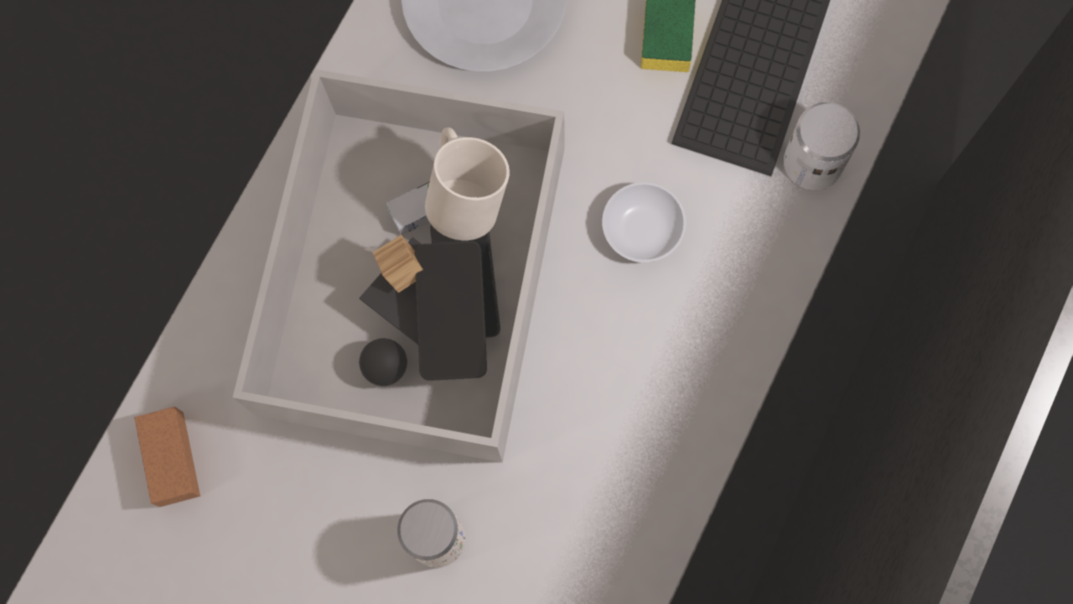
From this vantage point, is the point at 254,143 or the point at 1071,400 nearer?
the point at 1071,400

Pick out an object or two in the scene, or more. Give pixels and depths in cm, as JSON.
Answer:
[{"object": "box", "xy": [167, 456], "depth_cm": 161.6}, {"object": "can", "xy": [431, 533], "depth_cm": 150.4}]

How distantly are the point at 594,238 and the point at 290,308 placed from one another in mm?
380

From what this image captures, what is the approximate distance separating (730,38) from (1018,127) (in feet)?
1.402

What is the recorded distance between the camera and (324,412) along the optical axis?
5.059 ft

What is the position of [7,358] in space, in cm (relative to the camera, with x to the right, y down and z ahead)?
(-96.9, 10.4, 255.3)

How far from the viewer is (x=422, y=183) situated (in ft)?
5.677

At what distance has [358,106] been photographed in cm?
171.5

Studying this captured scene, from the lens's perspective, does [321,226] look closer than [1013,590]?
Yes

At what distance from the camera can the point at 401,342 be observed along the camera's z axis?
1.680 meters

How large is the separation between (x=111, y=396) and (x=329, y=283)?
3.274ft

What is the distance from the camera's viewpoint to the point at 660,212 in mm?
1710

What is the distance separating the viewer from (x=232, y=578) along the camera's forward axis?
5.307 feet

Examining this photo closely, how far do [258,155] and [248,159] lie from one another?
0.020 m

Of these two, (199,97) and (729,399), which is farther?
(199,97)

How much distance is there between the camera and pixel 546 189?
160.1cm

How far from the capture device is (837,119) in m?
1.624

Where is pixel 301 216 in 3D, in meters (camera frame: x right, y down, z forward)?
(-0.282, -0.103, 1.675)
